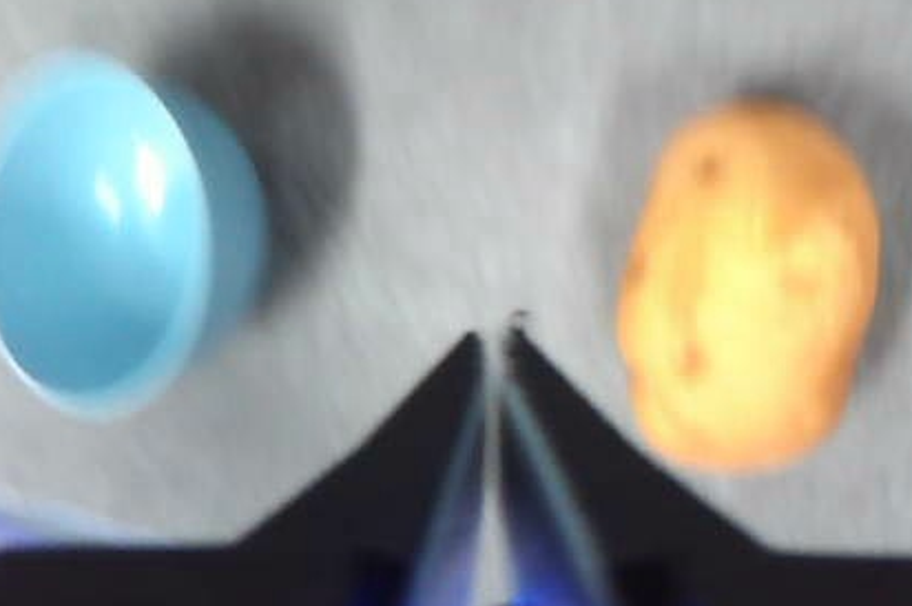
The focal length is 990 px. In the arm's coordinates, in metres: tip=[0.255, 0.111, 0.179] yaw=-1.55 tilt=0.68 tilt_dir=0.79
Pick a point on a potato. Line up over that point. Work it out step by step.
Potato: pixel (749, 284)
Going straight down, the gripper lands at: (745, 315)
Gap right in the image ≈ 0.002 m
Gap up in the image ≈ 0.007 m
Image right, in the arm's axes = (cos(yaw), sin(yaw)) = (cos(-1.55), sin(-1.55)) = (0.021, -1.000)
Image up, in the arm's axes = (-sin(yaw), cos(yaw)) = (1.000, 0.021)
Move = gap right × image right + gap up × image up = 0.002 × (0.021, -1.000) + 0.007 × (1.000, 0.021) = (0.007, -0.002) m
Target = tip + move = (0.255, 0.111) + (0.007, -0.002) = (0.262, 0.109) m
Distance to move = √(0.007² + (-0.002)²) = 0.007 m
Lined up to begin with (within 0.02 m)? 0.007 < 0.02, so yes
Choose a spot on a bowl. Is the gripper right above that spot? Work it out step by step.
Bowl: pixel (109, 233)
Going straight down, the gripper lands at: (745, 315)
Gap right in the image ≈ -0.268 m
Gap up in the image ≈ 0.021 m
Image right, in the arm's axes = (cos(yaw), sin(yaw)) = (cos(-1.55), sin(-1.55)) = (0.021, -1.000)
Image up, in the arm's axes = (-sin(yaw), cos(yaw)) = (1.000, 0.021)
Move = gap right × image right + gap up × image up = -0.268 × (0.021, -1.000) + 0.021 × (1.000, 0.021) = (0.015, 0.268) m
Target = tip + move = (0.255, 0.111) + (0.015, 0.268) = (0.270, 0.379) m
Distance to move = √(0.015² + 0.268²) = 0.268 m
Lined up (within 0.02 m)? 0.268 ≥ 0.02, so no
